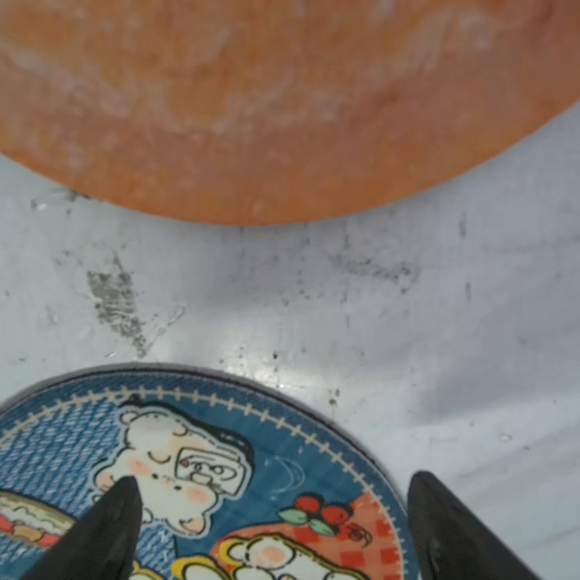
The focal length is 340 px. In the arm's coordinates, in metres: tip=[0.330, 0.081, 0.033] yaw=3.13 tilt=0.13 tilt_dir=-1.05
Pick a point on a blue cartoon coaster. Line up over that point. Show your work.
Blue cartoon coaster: pixel (276, 520)
Going straight down, the gripper lands at: (278, 442)
Offset right in the image ~ 0.000 m
Offset up in the image ~ -0.034 m
Image right, in the arm's axes = (cos(yaw), sin(yaw)) = (cos(3.13), sin(3.13)) = (-1.000, 0.012)
Image up, in the arm's axes = (-sin(yaw), cos(yaw)) = (-0.012, -1.000)
Move = offset right * image right + offset up * image up = 0.000 * (-1.000, 0.012) + (-0.034) * (-0.012, -1.000) = (0.000, 0.034) m
Goal = tip + move = (0.330, 0.081) + (0.000, 0.034) = (0.330, 0.115) m
Distance to move = sqrt(0.000**2 + 0.034**2) = 0.034 m
Lined up already (within 0.02 m)? 0.034 >= 0.02, so no
